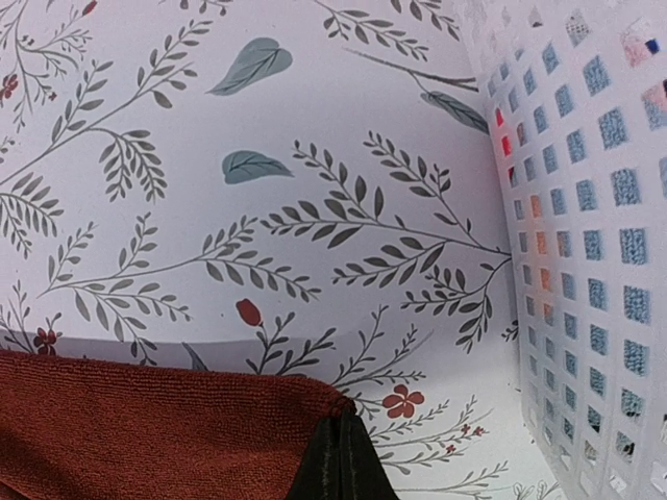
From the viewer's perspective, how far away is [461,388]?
123 millimetres

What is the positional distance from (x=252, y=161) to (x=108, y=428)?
11.0 cm

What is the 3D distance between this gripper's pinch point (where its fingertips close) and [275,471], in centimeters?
3.7

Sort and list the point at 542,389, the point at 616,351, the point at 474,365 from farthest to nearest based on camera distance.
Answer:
1. the point at 474,365
2. the point at 542,389
3. the point at 616,351

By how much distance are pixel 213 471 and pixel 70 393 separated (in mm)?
60

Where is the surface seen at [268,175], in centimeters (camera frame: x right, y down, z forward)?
(-2.2, -2.4, 11.5)

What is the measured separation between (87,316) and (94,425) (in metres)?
0.041

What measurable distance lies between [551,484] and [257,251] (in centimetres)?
18.1

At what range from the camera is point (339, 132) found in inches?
4.65

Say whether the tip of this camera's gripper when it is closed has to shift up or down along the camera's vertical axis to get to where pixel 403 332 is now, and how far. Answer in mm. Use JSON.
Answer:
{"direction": "up", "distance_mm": 23}

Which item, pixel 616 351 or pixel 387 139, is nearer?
pixel 616 351

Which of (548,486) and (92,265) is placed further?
(548,486)

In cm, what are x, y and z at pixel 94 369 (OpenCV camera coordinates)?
(-8.4, 4.3, 10.0)

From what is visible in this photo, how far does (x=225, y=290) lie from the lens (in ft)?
0.368

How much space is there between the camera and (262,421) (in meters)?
0.107

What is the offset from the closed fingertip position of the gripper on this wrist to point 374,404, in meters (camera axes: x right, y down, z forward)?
(0.013, 0.004, 0.025)

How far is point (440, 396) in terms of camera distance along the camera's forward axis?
12.1cm

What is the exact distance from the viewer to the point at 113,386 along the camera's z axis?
10.0cm

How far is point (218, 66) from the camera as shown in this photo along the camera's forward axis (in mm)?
113

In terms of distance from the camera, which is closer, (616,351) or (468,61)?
(616,351)

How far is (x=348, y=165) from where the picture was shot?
118mm

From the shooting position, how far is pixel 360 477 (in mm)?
62

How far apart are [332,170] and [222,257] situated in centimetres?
4.7

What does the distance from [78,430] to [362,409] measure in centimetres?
10.9

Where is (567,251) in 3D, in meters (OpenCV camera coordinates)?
(0.056, 0.001, 0.073)

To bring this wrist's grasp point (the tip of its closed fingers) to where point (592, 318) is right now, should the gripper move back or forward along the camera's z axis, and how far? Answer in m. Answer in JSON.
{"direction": "back", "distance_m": 0.031}

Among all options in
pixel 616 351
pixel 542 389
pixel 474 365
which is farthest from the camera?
pixel 474 365
